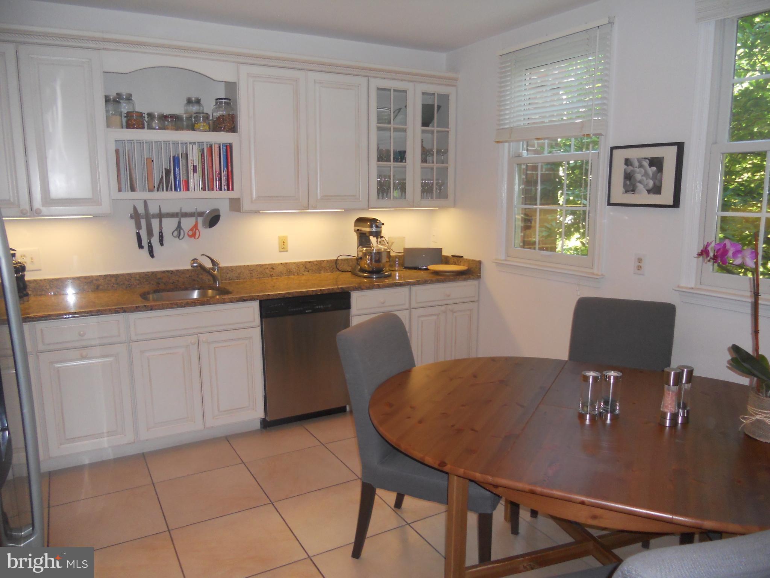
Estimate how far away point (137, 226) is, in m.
3.786
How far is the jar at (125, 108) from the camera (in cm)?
362.0
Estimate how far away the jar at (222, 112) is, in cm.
375.1
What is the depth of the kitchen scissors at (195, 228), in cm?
398.5
